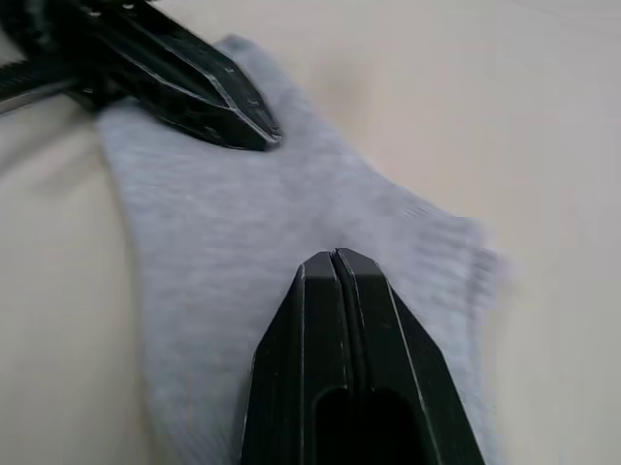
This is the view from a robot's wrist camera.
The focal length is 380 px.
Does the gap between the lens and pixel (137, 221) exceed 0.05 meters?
yes

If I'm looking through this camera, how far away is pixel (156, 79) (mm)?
126 millimeters

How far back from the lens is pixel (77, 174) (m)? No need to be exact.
0.14 meters

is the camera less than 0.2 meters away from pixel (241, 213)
yes

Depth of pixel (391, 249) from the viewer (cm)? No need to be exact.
11 centimeters

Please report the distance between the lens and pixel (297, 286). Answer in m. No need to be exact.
0.07 meters

